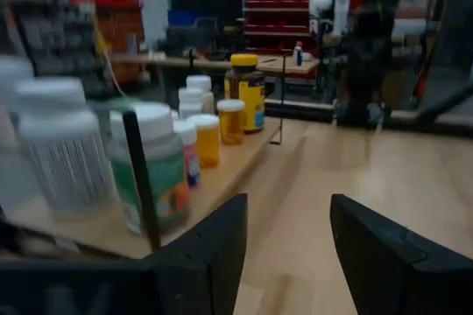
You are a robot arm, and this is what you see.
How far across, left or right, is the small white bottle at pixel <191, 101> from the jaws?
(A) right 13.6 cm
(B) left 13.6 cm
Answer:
B
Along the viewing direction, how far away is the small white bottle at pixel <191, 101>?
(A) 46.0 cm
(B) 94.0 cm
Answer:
A
